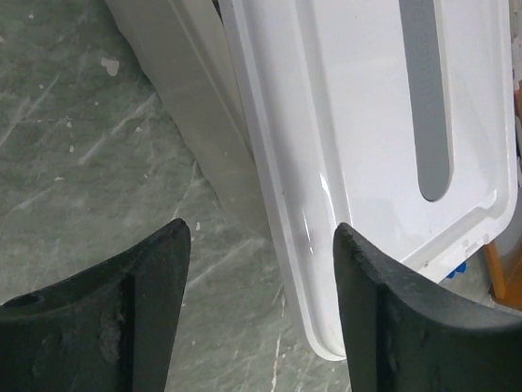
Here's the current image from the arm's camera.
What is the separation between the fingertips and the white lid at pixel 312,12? 9.1 centimeters
